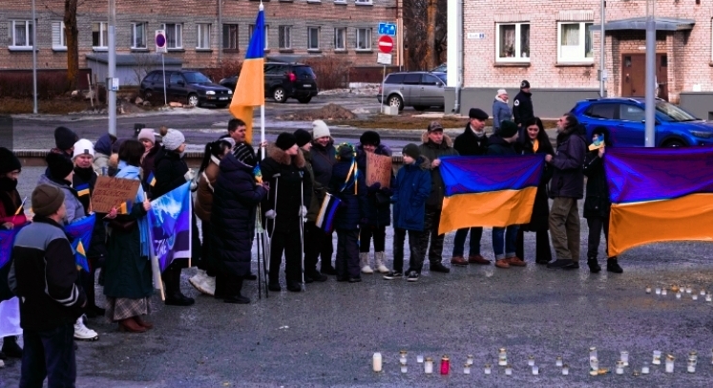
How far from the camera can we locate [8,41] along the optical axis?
64.2 m

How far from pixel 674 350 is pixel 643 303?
2258mm

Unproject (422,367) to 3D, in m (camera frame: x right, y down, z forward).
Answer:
(0.54, 1.41, 10.38)

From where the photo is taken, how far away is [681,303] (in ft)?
43.9

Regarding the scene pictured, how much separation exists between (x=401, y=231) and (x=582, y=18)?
111ft

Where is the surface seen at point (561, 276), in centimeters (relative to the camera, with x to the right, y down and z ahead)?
(242, 97, 1504)

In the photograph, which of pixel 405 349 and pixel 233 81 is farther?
pixel 233 81

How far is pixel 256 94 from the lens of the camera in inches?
603

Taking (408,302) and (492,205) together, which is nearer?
(408,302)

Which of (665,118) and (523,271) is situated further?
(665,118)

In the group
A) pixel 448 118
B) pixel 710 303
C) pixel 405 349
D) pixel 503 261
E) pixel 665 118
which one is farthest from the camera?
pixel 448 118

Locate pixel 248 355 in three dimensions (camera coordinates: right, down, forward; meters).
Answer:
(-0.92, 1.37, 10.87)

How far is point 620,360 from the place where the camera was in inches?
410

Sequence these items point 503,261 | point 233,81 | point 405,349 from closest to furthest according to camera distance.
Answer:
1. point 405,349
2. point 503,261
3. point 233,81

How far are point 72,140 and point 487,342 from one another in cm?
466

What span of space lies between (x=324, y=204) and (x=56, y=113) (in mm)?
40017

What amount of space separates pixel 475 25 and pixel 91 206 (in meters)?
39.1

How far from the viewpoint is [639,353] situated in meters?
11.0

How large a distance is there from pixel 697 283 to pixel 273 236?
4.89 m

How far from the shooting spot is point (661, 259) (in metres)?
16.5

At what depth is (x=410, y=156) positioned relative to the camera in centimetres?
1497

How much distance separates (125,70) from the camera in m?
66.3

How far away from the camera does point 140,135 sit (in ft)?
46.1
